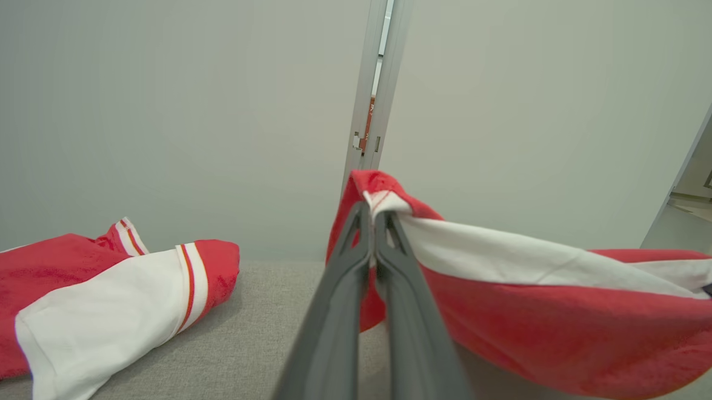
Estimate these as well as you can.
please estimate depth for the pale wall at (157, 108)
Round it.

approximately 55 cm

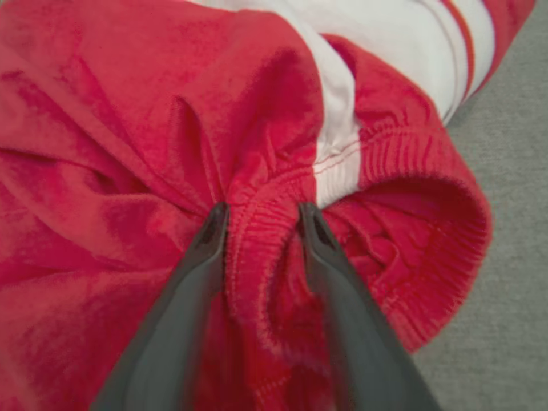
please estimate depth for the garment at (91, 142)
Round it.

approximately 9 cm

